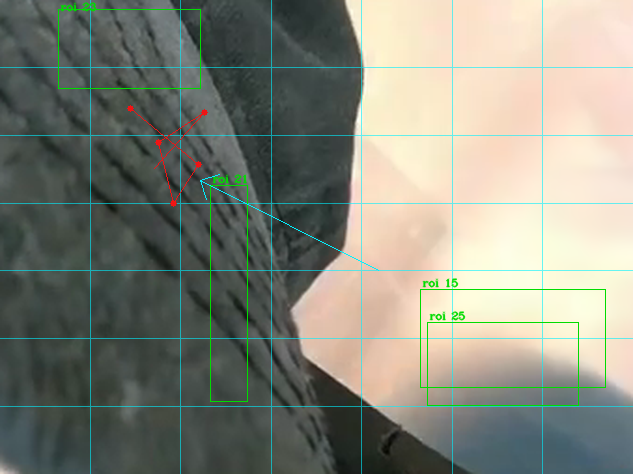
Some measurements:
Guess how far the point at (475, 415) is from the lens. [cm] 33.0 cm
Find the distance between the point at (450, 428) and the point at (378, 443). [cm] 26.8 cm
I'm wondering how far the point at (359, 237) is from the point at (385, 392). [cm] 7.9 cm
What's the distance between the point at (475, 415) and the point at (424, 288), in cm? 8.1 cm
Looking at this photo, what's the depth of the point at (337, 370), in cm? 28.5 cm
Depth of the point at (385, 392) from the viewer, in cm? 29.9 cm
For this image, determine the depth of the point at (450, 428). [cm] 32.2 cm
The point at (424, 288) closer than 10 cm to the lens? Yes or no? no
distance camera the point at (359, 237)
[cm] 28.0 cm
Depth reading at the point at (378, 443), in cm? 7.2 cm
